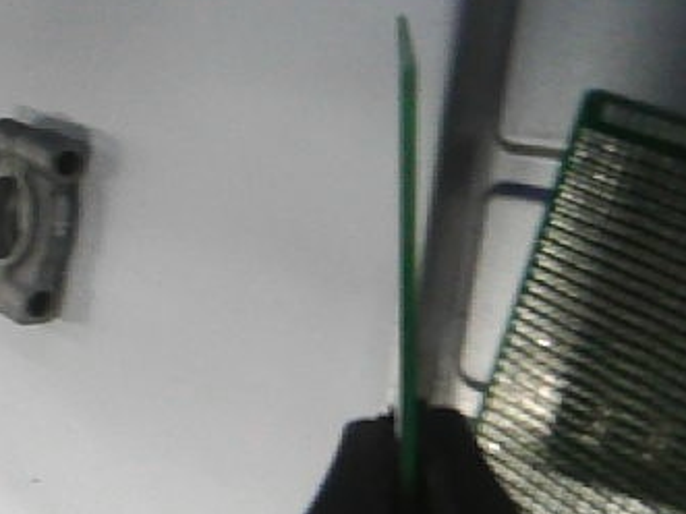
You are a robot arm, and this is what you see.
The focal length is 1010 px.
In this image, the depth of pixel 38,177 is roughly 0.294 m.
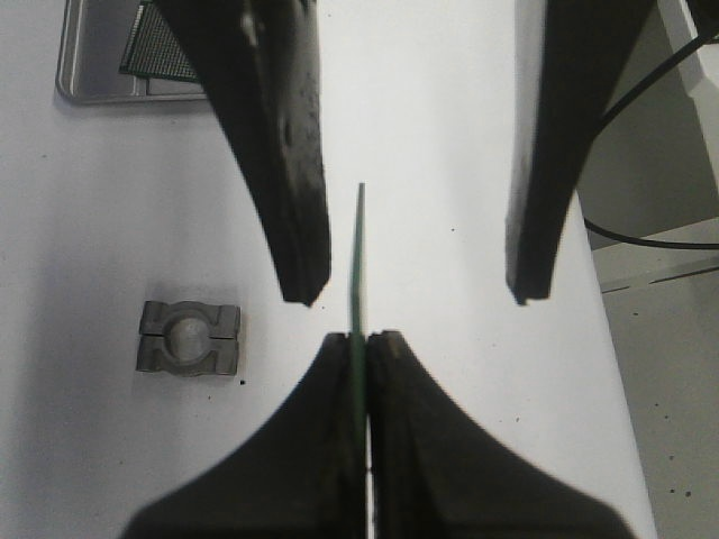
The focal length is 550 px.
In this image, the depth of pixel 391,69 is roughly 0.391 m.
